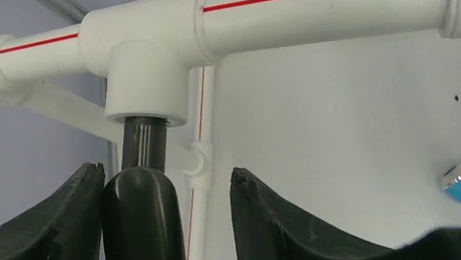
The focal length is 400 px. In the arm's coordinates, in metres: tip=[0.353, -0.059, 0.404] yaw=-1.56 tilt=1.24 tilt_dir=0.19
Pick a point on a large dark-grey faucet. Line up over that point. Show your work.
Large dark-grey faucet: at (144, 242)
Going straight down, the gripper lands at: (171, 171)
Gap right in the picture: about 0.000 m
Gap up in the picture: about -0.026 m
Picture right, in the arm's axes = (cos(yaw), sin(yaw)) = (cos(-1.56), sin(-1.56)) = (0.011, -1.000)
Picture up, in the arm's axes = (-sin(yaw), cos(yaw)) = (1.000, 0.011)
Move = gap right * picture right + gap up * picture up = 0.000 * (0.011, -1.000) + (-0.026) * (1.000, 0.011) = (-0.026, 0.000) m
Target = tip + move = (0.353, -0.059) + (-0.026, 0.000) = (0.327, -0.059) m
Length of the move = sqrt((-0.026)^2 + 0.000^2) = 0.026 m
Already lined up (within 0.02 m)? 0.026 >= 0.02, so no
